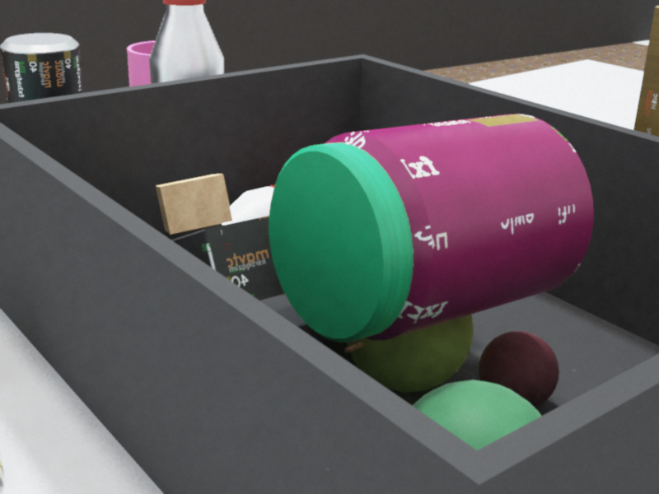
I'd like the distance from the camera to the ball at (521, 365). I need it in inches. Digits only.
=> 16.4
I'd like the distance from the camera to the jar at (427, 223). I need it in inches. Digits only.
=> 12.7
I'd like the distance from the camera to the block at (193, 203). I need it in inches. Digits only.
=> 19.7
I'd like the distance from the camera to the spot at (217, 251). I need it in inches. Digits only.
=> 15.0
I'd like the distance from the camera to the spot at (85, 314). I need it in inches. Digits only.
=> 15.9
